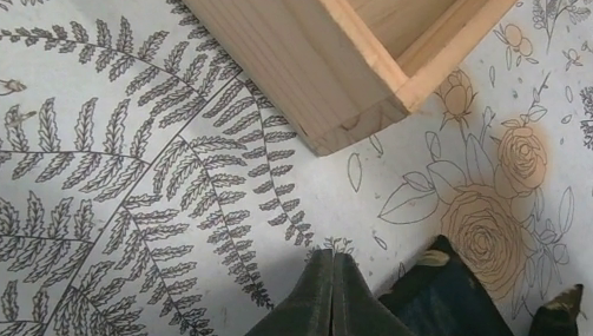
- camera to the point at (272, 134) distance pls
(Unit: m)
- 0.155 metres or so.
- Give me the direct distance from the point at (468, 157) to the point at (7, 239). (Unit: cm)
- ~14.6 centimetres
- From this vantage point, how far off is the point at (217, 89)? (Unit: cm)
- It's 15.1 centimetres away.
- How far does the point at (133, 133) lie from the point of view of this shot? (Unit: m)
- Maybe 0.139 metres.
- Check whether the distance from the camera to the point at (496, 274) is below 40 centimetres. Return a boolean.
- True
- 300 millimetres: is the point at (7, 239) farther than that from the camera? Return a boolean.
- False
